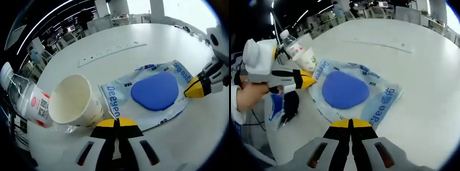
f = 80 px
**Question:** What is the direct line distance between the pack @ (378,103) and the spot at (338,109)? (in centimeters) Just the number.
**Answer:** 7.0

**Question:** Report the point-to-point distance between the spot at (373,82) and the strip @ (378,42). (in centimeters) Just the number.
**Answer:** 19.5

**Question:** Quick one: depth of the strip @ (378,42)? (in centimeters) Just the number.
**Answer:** 24.2

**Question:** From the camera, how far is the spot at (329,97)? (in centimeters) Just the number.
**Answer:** 15.5

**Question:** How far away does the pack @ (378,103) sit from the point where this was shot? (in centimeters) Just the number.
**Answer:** 11.7

